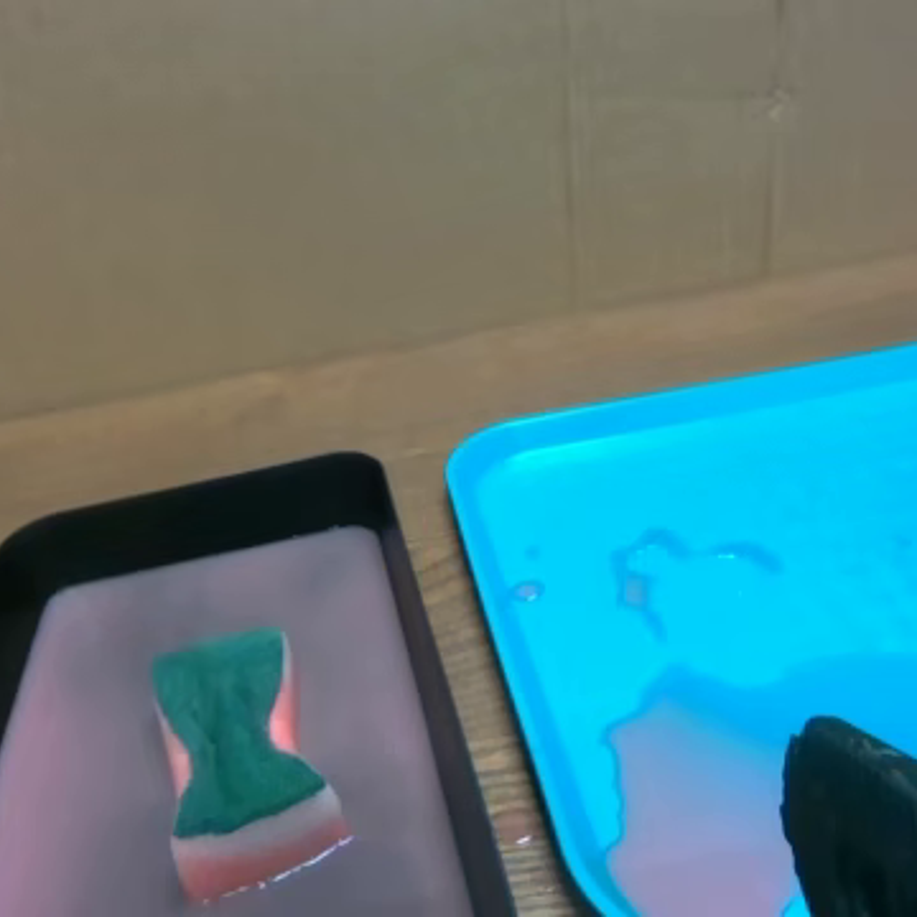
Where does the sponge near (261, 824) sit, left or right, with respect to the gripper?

left

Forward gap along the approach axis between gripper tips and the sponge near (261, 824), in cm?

about 10.7 cm

